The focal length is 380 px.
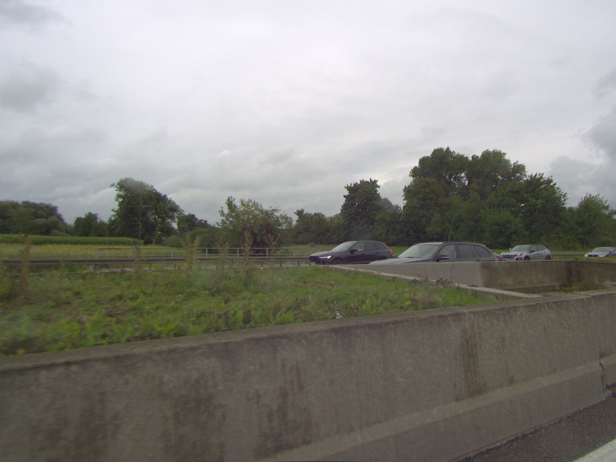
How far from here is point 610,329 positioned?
3.89m

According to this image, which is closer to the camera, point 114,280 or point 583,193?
point 114,280

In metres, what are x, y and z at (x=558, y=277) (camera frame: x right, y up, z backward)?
(6.62, -1.18, -9.79)

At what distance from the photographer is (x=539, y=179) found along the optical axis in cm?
7487

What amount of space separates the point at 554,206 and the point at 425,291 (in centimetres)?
8042

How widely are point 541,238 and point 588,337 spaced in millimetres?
75598

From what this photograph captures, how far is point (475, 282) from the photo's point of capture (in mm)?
8735

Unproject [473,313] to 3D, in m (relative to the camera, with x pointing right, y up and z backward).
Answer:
(1.28, -0.62, -2.90)

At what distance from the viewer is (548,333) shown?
3.35m

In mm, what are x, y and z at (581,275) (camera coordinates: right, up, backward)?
(7723, -1222, -10442)

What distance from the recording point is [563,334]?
3.42 m

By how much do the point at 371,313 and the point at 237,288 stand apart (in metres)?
1.58

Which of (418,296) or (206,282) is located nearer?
(418,296)

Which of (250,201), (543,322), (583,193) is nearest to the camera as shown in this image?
(543,322)

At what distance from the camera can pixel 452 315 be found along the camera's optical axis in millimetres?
2749

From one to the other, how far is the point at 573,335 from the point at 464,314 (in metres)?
1.54

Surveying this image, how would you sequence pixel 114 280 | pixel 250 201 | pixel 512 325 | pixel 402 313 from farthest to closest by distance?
pixel 250 201 > pixel 114 280 > pixel 512 325 > pixel 402 313

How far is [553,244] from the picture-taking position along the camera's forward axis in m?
65.9

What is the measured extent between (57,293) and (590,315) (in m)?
5.01

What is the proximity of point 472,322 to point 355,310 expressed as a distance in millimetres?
900

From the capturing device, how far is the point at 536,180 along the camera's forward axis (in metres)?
74.5

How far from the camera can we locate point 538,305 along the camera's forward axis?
3321mm

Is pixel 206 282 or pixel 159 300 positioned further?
pixel 206 282
